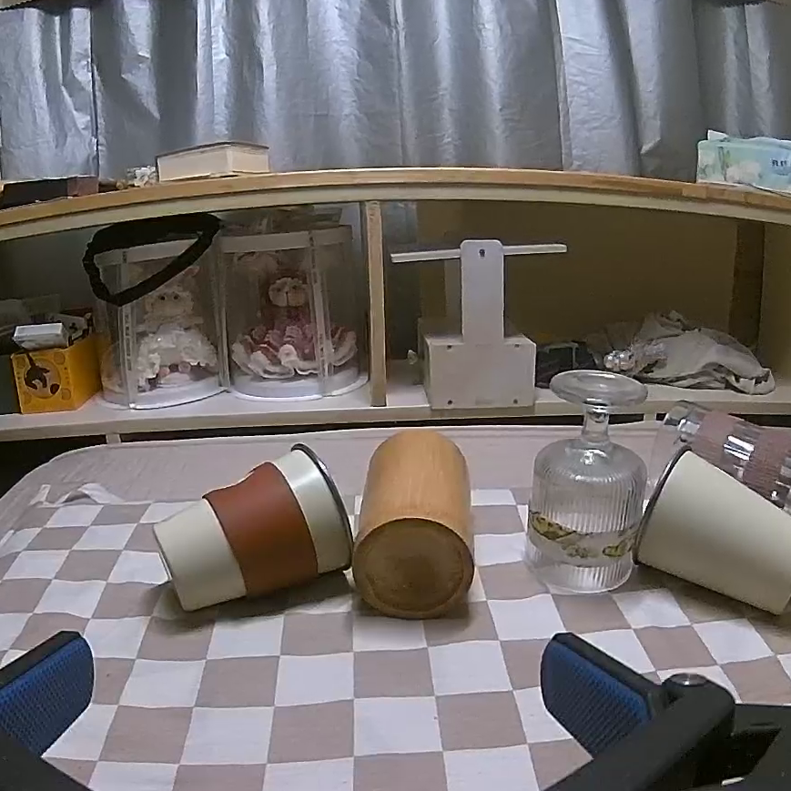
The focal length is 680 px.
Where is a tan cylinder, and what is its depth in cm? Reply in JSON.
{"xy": [411, 552], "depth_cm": 36.4}
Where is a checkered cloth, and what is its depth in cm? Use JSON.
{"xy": [320, 708], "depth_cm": 31.8}
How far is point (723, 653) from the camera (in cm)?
32.0
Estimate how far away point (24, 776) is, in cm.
7.0
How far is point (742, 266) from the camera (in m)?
0.945
